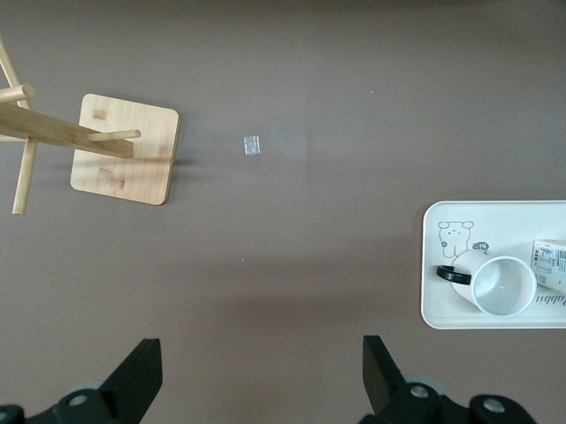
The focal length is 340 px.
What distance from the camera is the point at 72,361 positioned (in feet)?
1.960

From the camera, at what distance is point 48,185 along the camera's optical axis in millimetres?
578

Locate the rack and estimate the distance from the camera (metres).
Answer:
(123, 150), 0.534 metres

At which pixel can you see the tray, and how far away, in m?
(432, 265), 0.580 m

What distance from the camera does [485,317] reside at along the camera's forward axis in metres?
0.583

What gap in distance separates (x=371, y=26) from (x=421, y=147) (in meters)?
0.216

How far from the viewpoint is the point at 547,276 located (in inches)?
22.87

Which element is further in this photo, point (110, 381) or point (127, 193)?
point (127, 193)

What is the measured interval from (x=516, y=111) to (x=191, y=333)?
2.186ft

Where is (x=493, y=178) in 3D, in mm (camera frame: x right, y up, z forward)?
(349, 62, 574)

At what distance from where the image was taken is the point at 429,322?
58.3cm

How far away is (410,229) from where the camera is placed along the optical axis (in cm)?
58.0

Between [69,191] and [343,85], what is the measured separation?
49.6 cm

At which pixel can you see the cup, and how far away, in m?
(501, 283), 0.561 m

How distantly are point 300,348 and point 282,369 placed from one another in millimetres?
49

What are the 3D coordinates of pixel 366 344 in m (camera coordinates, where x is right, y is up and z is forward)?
(0.034, -0.054, 0.144)

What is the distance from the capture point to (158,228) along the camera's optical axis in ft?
1.909

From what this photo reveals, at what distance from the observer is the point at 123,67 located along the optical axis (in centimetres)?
56.5

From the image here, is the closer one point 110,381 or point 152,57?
point 110,381
